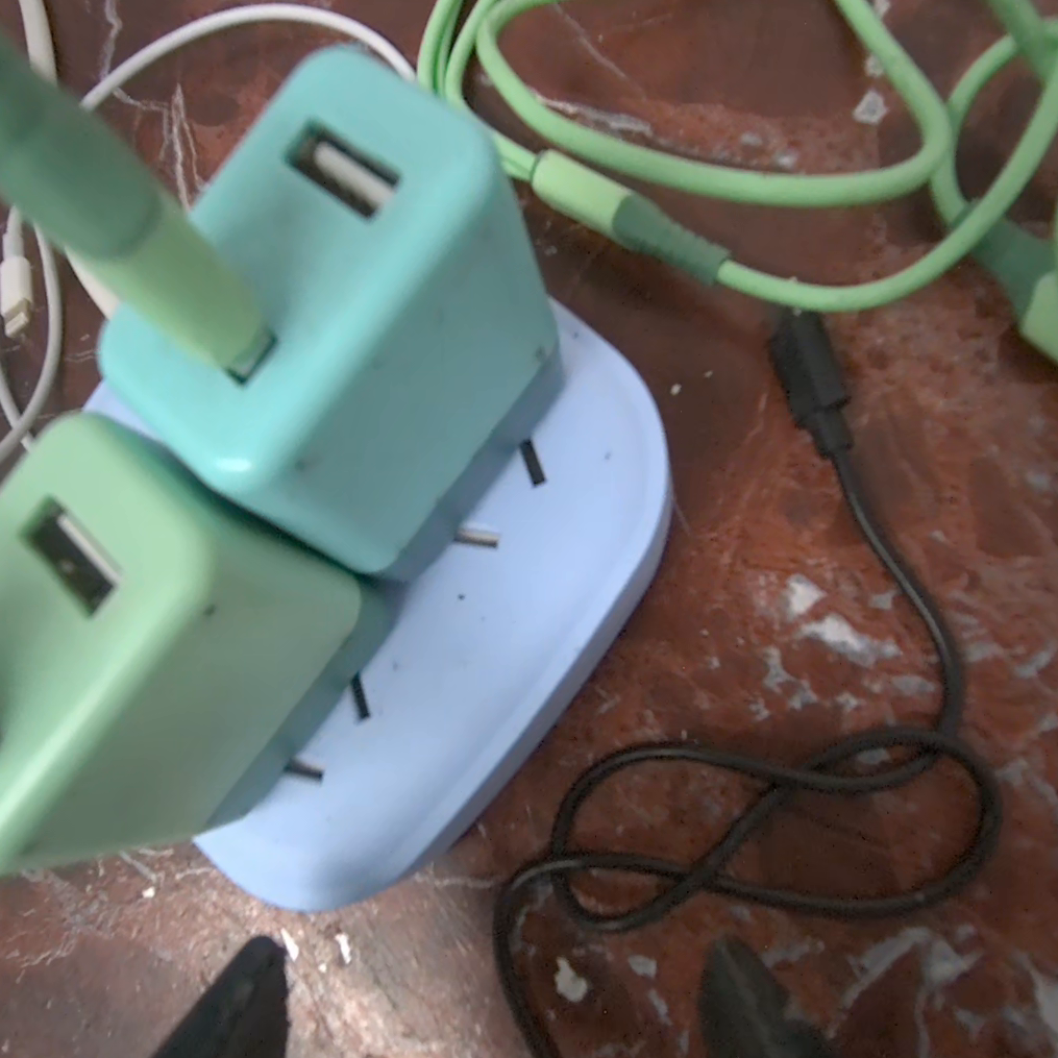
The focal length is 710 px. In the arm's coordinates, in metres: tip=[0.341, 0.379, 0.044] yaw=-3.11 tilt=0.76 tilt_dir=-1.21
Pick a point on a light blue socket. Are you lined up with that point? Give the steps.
Light blue socket: at (486, 696)
Going straight down, the gripper lands at: (530, 918)
Gap right in the picture ~ 0.001 m
Gap up in the picture ~ 0.034 m
Picture right, in the arm's axes = (cos(yaw), sin(yaw)) = (cos(-3.11), sin(-3.11)) = (-1.000, -0.032)
Picture up, in the arm's axes = (-sin(yaw), cos(yaw)) = (0.032, -1.000)
Move = gap right * picture right + gap up * picture up = 0.001 * (-1.000, -0.032) + 0.034 * (0.032, -1.000) = (0.000, -0.034) m
New position = tip + move = (0.341, 0.379) + (0.000, -0.034) = (0.341, 0.345) m
Length of the move = sqrt(0.000**2 + (-0.034)**2) = 0.034 m
Lined up (within 0.02 m)? 0.034 >= 0.02, so no
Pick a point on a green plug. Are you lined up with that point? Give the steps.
Green plug: at (128, 642)
Going straight down, the gripper lands at: (530, 918)
Gap right in the picture ~ -0.019 m
Gap up in the picture ~ 0.036 m
Picture right, in the arm's axes = (cos(yaw), sin(yaw)) = (cos(-3.11), sin(-3.11)) = (-1.000, -0.032)
Picture up, in the arm's axes = (-sin(yaw), cos(yaw)) = (0.032, -1.000)
Move = gap right * picture right + gap up * picture up = -0.019 * (-1.000, -0.032) + 0.036 * (0.032, -1.000) = (0.020, -0.035) m
New position = tip + move = (0.341, 0.379) + (0.020, -0.035) = (0.361, 0.344) m
Length of the move = sqrt(0.020**2 + (-0.035)**2) = 0.040 m
Lined up (within 0.02 m)? 0.040 >= 0.02, so no
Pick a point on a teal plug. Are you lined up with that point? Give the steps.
Teal plug: at (366, 326)
Going straight down, the gripper lands at: (530, 918)
Gap right in the picture ~ 0.004 m
Gap up in the picture ~ 0.061 m
Picture right, in the arm's axes = (cos(yaw), sin(yaw)) = (cos(-3.11), sin(-3.11)) = (-1.000, -0.032)
Picture up, in the arm's axes = (-sin(yaw), cos(yaw)) = (0.032, -1.000)
Move = gap right * picture right + gap up * picture up = 0.004 * (-1.000, -0.032) + 0.061 * (0.032, -1.000) = (-0.002, -0.061) m
New position = tip + move = (0.341, 0.379) + (-0.002, -0.061) = (0.339, 0.318) m
Length of the move = sqrt((-0.002)**2 + (-0.061)**2) = 0.061 m
Lined up (within 0.02 m)? 0.061 >= 0.02, so no
